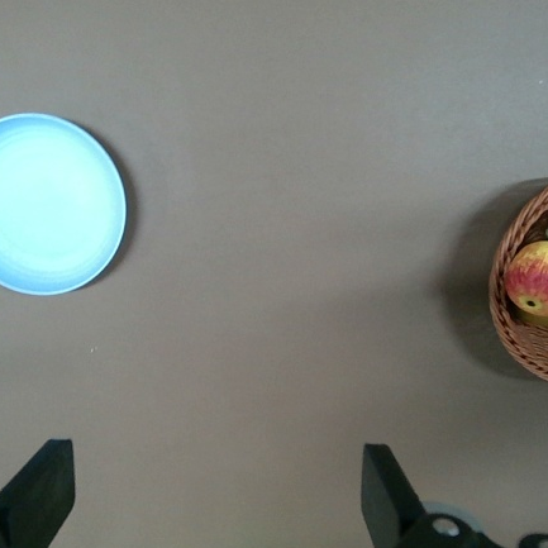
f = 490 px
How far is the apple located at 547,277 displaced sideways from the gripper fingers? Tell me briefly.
About 293 mm right, I think.
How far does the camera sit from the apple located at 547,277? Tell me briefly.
I'd say 463 mm.
